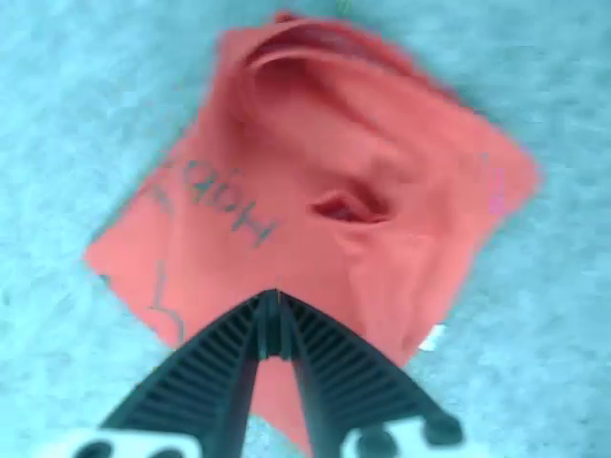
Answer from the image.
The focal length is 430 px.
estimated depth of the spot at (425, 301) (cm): 19.9
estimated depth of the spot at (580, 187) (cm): 19.3
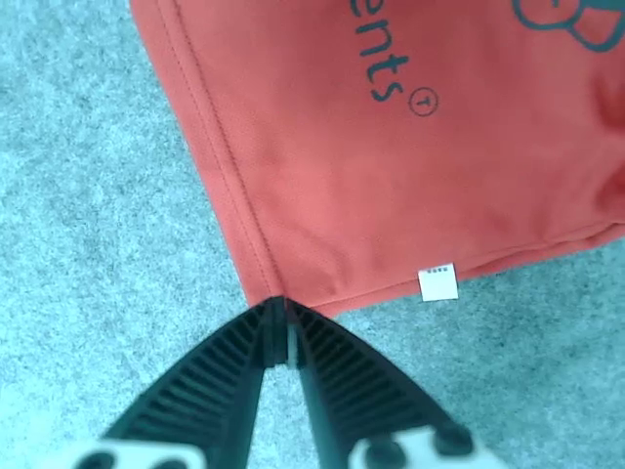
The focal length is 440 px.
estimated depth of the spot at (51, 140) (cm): 18.9
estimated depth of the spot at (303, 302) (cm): 20.2
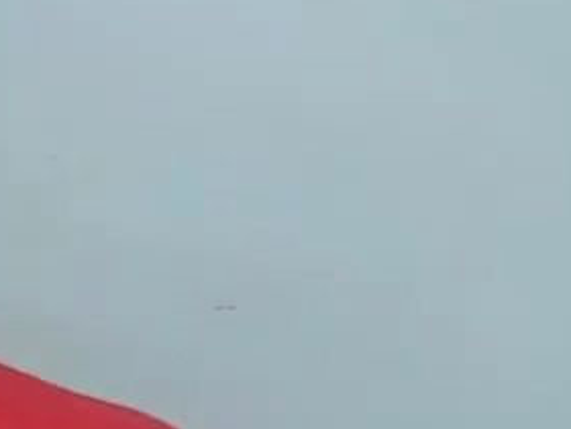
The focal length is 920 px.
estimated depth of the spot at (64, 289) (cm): 31.8
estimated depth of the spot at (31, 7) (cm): 27.4
